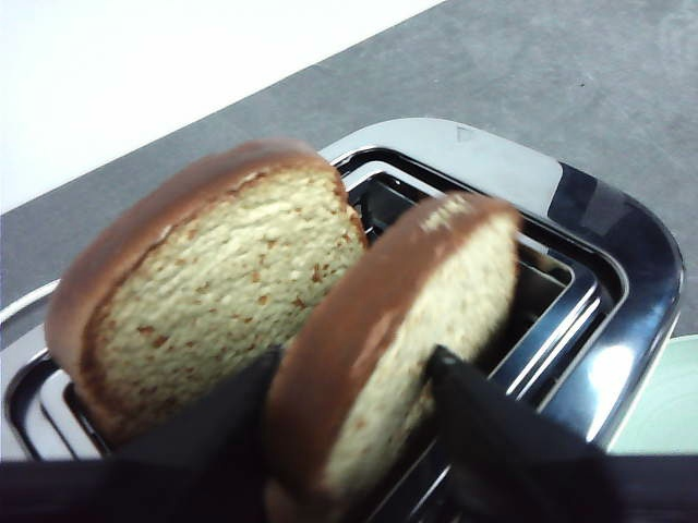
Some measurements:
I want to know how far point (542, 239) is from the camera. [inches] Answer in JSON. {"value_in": 7.2}
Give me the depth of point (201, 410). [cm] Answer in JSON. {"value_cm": 9.5}
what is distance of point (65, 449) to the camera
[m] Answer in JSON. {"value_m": 0.141}
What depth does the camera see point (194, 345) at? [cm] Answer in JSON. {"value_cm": 15.5}
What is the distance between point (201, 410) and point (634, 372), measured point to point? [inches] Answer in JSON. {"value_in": 4.9}
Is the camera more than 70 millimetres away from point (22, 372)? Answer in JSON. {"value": true}
